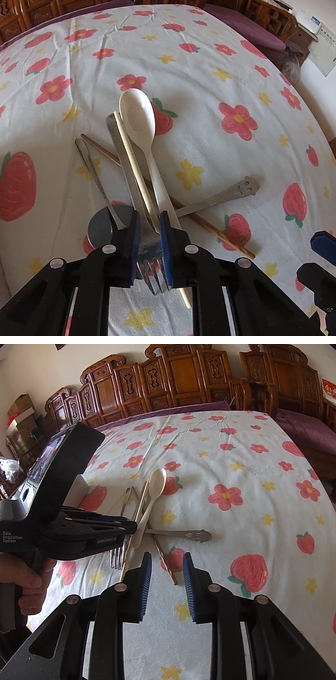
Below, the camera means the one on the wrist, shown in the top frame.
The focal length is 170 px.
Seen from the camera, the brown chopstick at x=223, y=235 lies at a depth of fourteen centimetres.
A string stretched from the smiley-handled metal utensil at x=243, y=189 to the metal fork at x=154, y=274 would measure eleven centimetres.
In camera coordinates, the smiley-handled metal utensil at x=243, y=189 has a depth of sixteen centimetres.
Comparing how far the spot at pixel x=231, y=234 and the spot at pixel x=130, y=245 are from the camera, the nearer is the spot at pixel x=130, y=245.
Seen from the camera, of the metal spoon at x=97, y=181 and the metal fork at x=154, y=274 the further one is the metal spoon.
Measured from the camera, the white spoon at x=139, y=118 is sixteen centimetres away.
